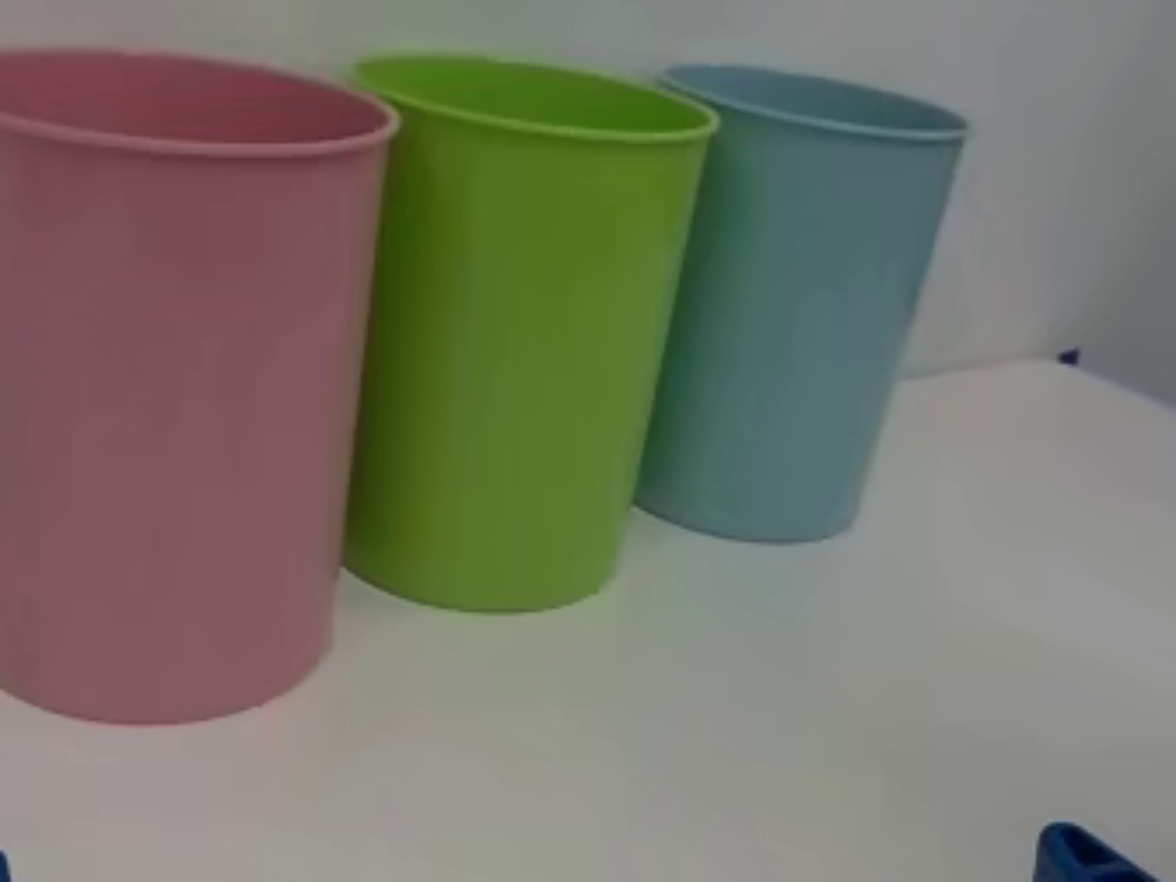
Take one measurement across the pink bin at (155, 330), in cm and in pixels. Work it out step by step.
Real span ~ 25.7 cm
Opposite edges: (162, 57), (162, 719)
Span in pixels = 719 - 57 = 662 px
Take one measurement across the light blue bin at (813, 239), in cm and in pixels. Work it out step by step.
Real span ~ 25.0 cm
Opposite edges: (742, 538), (819, 79)
Span in pixels = sqrt((819 - 742)**2 + (538 - 79)**2) = 465 px
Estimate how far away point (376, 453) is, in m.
0.596
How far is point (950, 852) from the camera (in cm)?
49.3
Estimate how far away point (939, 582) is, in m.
0.690
